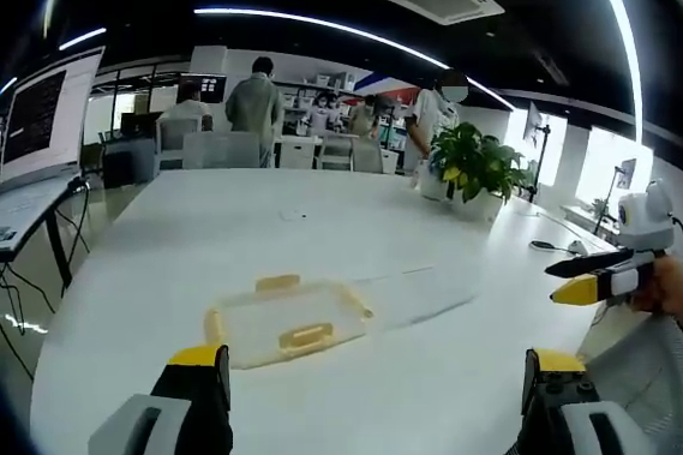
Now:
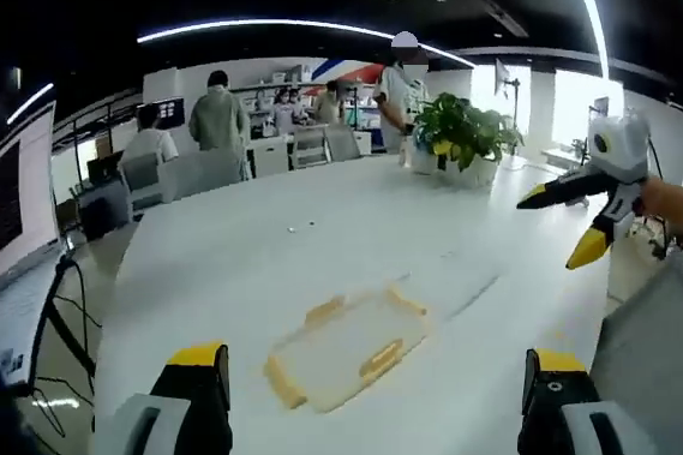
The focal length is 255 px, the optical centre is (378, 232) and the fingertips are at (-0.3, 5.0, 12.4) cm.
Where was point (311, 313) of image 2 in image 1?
[262, 282]
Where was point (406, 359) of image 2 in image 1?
[335, 348]
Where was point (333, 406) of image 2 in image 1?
[249, 365]
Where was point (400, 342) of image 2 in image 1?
[329, 328]
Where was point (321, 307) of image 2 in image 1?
[272, 280]
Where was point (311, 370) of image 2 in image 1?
[243, 330]
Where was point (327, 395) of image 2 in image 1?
[246, 354]
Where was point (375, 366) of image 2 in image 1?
[296, 342]
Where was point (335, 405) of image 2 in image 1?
[251, 365]
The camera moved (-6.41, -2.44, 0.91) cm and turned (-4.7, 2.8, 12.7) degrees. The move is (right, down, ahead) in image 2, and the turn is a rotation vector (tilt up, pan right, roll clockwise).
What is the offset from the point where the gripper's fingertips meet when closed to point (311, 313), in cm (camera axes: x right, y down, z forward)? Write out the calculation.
In image 1: (262, 282)
Lens distortion: too large to triangulate
Estimated depth ≈ 27.9 cm
Right of the camera ≈ -7.8 cm
Down from the camera ≈ 9.5 cm
Offset = (right, down, depth) - fingertips = (-7.8, 9.5, 27.9) - (-0.3, 5.0, 12.4) = (-7.5, 4.5, 15.5) cm
Would the fingertips close on that exact spot? no
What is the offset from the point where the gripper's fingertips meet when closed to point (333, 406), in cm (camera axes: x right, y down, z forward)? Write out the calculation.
In image 1: (249, 365)
Lens distortion: too large to triangulate
Estimated depth ≈ 20.0 cm
Right of the camera ≈ -4.3 cm
Down from the camera ≈ 16.7 cm
Offset = (right, down, depth) - fingertips = (-4.3, 16.7, 20.0) - (-0.3, 5.0, 12.4) = (-4.0, 11.7, 7.6) cm
Would the fingertips close on that exact spot? no
